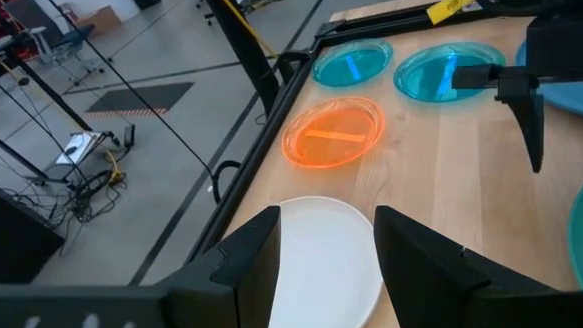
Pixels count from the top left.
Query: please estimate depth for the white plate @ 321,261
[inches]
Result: About 13.8 in.
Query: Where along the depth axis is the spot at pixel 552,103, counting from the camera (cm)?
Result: About 36.7 cm.
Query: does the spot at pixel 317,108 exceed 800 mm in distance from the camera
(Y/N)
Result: N.
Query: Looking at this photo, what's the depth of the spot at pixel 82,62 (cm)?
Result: About 495.4 cm.
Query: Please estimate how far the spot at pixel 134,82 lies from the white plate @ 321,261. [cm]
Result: About 416.0 cm.
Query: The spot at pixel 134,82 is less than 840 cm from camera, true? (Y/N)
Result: Y.
